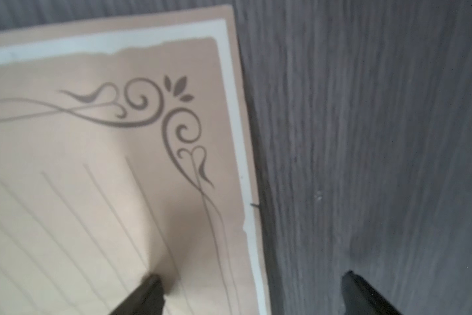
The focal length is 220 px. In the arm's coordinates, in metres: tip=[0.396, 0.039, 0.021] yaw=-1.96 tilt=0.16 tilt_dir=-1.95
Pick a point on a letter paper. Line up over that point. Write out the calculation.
Letter paper: at (65, 213)
Going straight down, the gripper lands at: (249, 287)
Offset right in the image ≈ -0.059 m
Offset up in the image ≈ 0.044 m
Image right, in the arm's axes = (cos(yaw), sin(yaw)) = (cos(-1.96), sin(-1.96)) = (-0.379, -0.925)
Image up, in the arm's axes = (-sin(yaw), cos(yaw)) = (0.925, -0.379)
Move = offset right × image right + offset up × image up = -0.059 × (-0.379, -0.925) + 0.044 × (0.925, -0.379) = (0.063, 0.038) m
Target = tip + move = (0.396, 0.039) + (0.063, 0.038) = (0.459, 0.077) m
Length of the move = √(0.063² + 0.038²) = 0.074 m
Lined up to begin with (within 0.02 m)? 0.074 ≥ 0.02, so no
